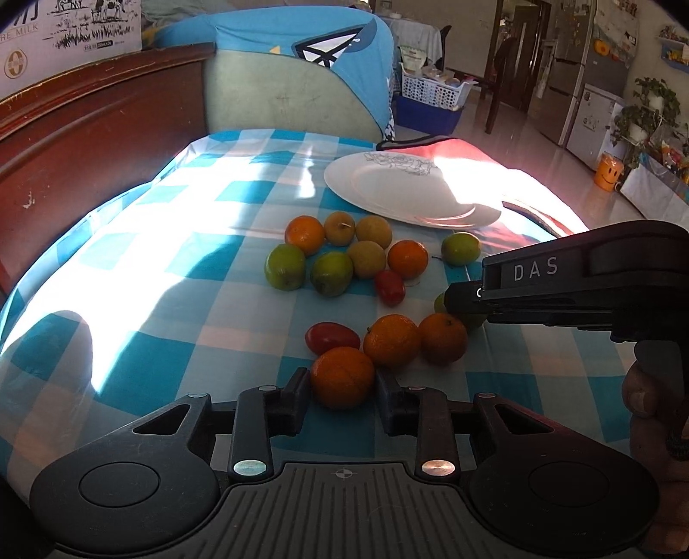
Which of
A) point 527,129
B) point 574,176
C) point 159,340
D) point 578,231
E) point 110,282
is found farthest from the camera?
point 527,129

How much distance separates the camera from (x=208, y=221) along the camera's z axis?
28.3cm

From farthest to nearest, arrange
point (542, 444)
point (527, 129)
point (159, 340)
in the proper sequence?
point (527, 129)
point (159, 340)
point (542, 444)

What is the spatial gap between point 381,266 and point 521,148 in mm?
2344

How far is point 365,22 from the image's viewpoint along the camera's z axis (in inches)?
14.18

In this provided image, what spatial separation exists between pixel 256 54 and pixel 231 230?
363 millimetres

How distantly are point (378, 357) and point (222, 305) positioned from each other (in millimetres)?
114

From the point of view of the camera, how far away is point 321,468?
0.200 ft

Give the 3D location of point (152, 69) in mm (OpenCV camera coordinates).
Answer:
(-238, -281, 268)

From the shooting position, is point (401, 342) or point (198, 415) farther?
point (401, 342)

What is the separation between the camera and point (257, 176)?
36.1 centimetres

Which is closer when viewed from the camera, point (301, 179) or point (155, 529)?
point (155, 529)

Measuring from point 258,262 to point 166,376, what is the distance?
11.5 centimetres

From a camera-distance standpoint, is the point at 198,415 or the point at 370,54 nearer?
the point at 198,415

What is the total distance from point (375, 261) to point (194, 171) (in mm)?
307

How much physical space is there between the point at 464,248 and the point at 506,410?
188 mm

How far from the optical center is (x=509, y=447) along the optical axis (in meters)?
0.06

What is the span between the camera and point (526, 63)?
3.15 m

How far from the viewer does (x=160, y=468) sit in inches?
2.13

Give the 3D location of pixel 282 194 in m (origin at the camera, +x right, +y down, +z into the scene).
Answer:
(-0.067, -0.110, 0.327)

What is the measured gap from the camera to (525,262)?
0.10m

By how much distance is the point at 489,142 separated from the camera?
6.009 feet

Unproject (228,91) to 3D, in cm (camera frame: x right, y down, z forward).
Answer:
(-20.3, -35.7, 44.8)
